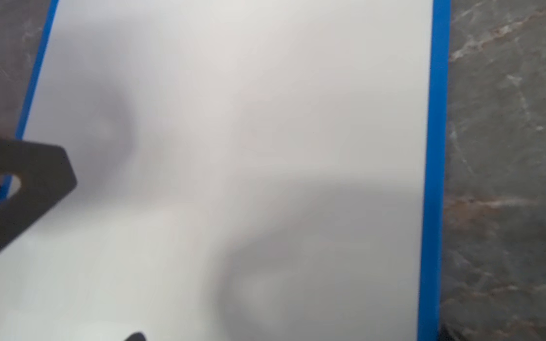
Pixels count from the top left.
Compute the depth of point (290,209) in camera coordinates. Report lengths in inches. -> 4.7 in
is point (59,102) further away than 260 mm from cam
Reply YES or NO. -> NO
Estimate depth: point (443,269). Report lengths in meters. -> 0.098 m
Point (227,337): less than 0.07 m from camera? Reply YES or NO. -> NO
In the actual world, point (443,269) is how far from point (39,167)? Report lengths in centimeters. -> 11.8 cm
